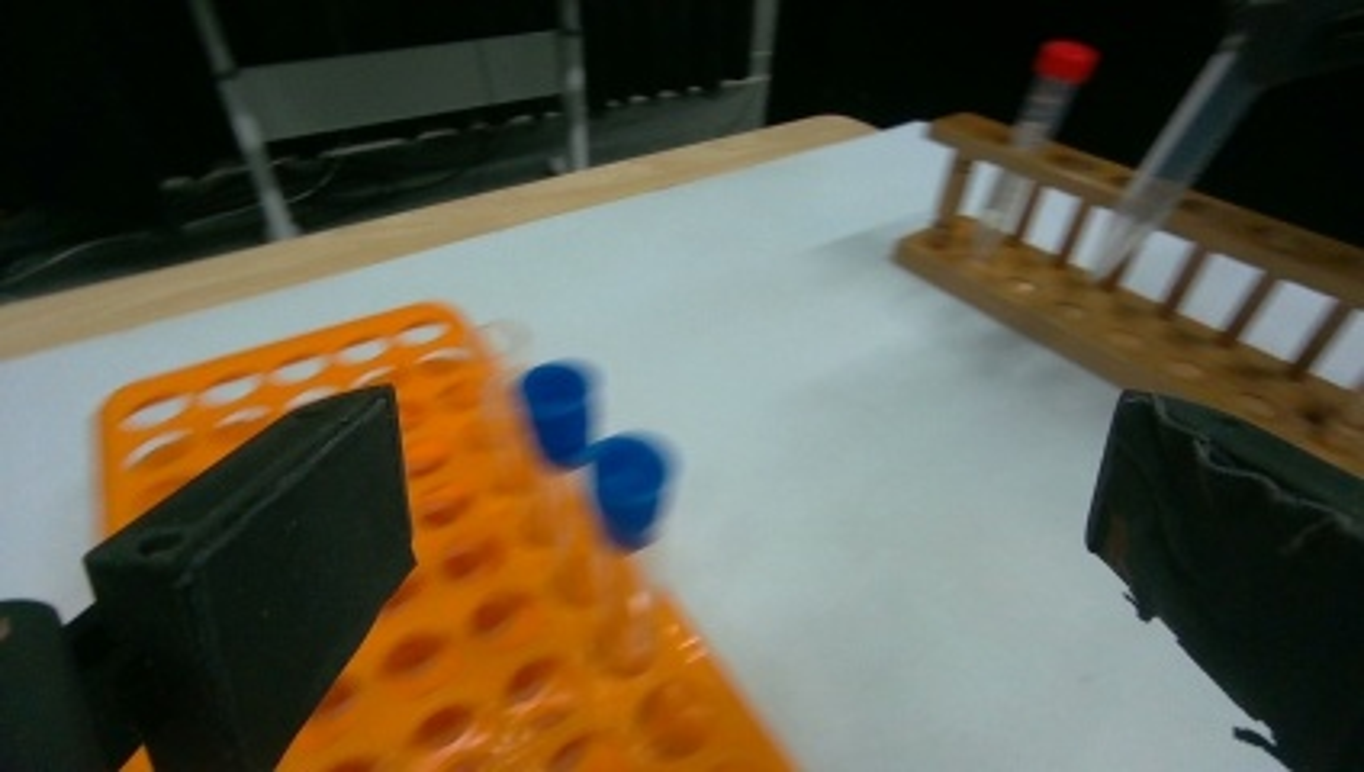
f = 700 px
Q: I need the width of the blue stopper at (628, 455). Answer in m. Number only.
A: 0.012
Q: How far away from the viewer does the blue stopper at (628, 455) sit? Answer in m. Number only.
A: 0.131
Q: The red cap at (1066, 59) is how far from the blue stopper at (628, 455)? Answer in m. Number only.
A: 0.307
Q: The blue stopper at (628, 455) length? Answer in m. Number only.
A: 0.022
